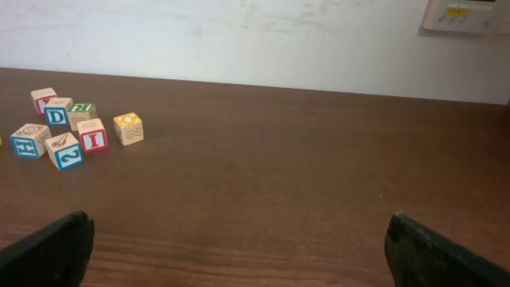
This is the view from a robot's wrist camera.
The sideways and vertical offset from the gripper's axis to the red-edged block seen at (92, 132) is 187 mm left and 110 mm down.
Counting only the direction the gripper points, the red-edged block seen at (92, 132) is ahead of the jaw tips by 273 mm.
